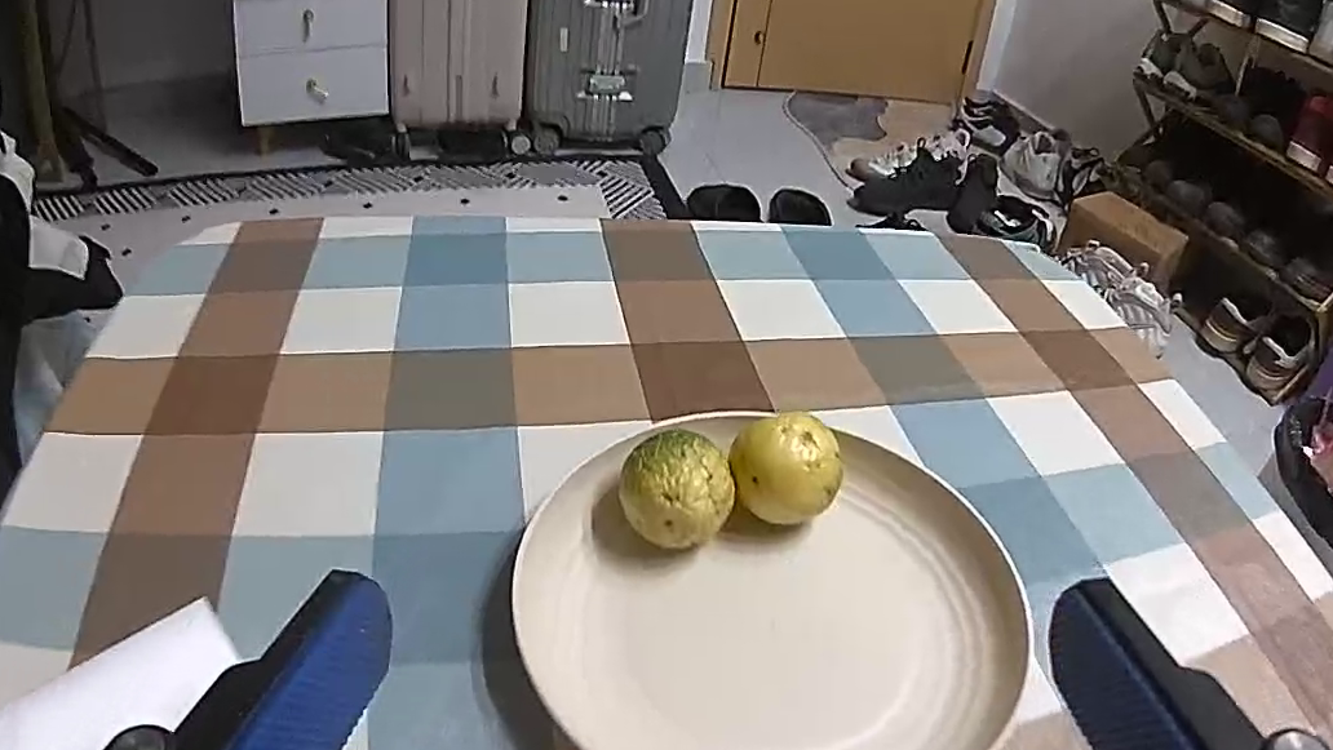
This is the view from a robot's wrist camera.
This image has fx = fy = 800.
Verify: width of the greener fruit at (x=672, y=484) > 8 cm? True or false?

False

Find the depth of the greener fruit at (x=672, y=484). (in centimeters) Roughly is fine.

29 cm

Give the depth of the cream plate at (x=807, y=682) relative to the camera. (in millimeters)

273 mm

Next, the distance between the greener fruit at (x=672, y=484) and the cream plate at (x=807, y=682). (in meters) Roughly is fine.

0.09 m

